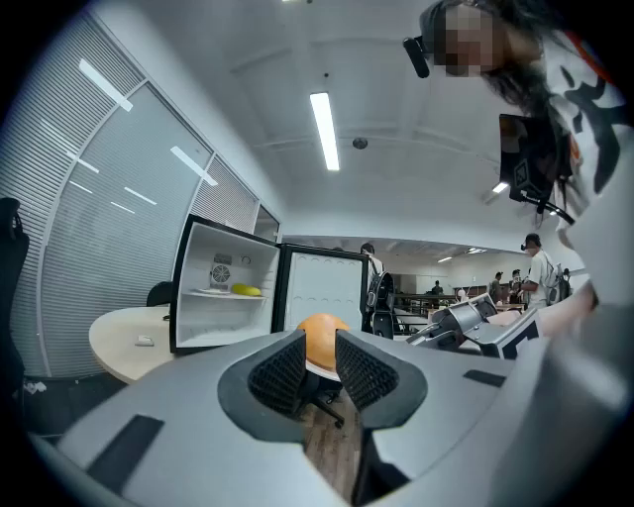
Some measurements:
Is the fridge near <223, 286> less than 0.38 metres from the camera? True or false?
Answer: False.
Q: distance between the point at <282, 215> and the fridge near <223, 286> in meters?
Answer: That's roughly 2.76 metres.
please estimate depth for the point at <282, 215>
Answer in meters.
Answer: It's roughly 3.18 metres from the lens.
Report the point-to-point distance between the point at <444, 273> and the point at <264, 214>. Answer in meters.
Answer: The distance is about 4.91 metres.
